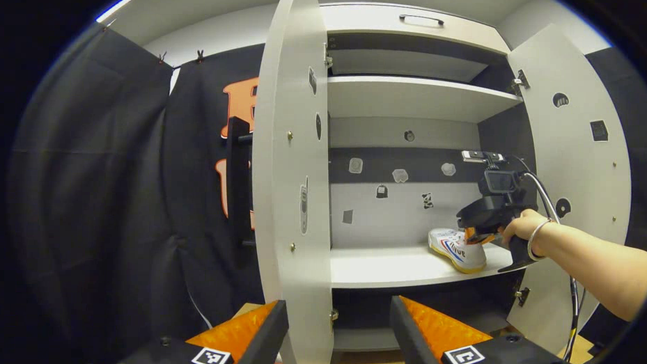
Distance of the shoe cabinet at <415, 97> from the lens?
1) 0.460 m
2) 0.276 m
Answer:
1
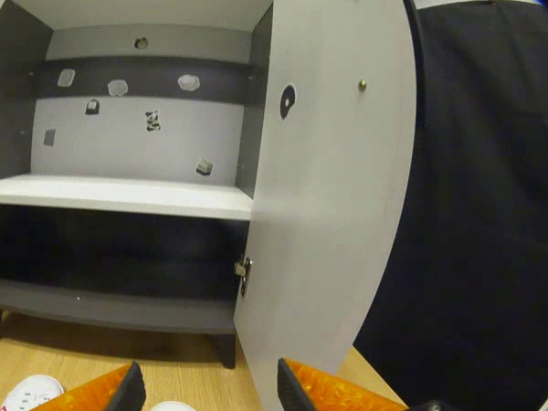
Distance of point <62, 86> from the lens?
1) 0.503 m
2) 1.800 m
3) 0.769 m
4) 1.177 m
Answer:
1
